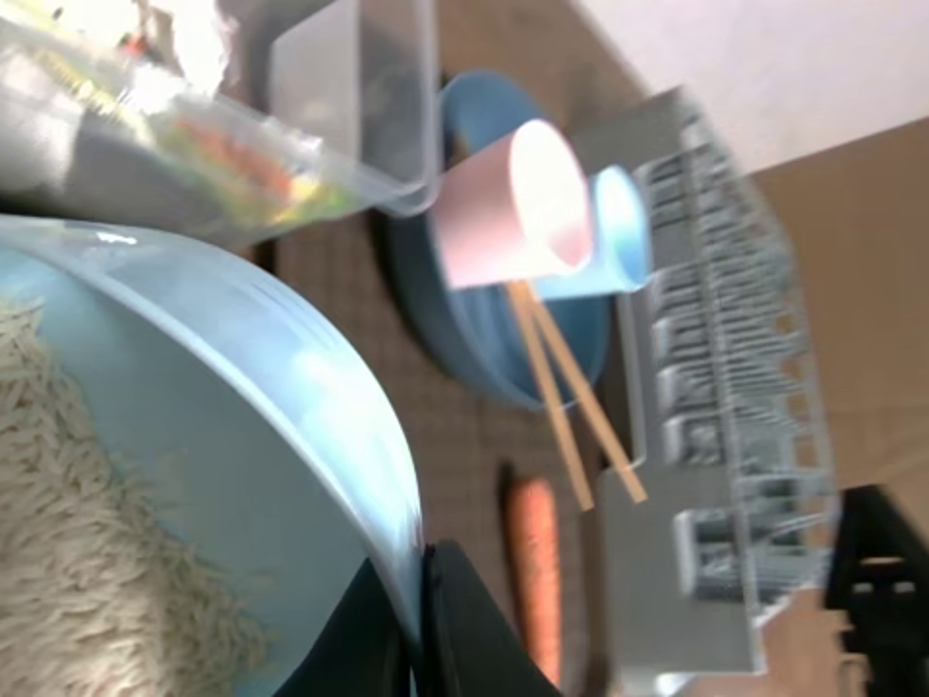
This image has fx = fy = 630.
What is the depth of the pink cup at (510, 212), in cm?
30.0
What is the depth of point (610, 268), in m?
0.36
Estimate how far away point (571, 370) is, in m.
0.38
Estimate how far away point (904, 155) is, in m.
0.92
